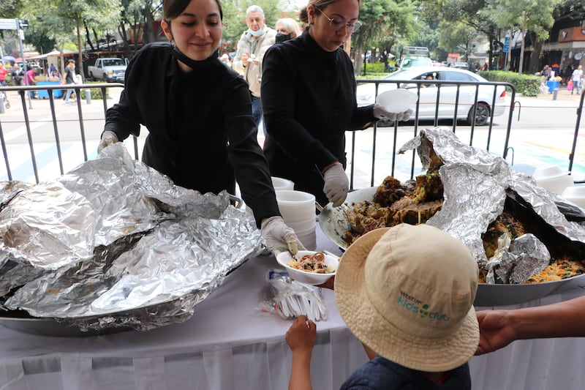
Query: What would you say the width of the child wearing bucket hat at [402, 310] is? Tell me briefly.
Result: Roughly 0.31 metres.
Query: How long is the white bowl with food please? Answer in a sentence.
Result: I'd say 0.13 metres.
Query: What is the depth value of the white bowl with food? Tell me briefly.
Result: Depth: 1.20 metres.
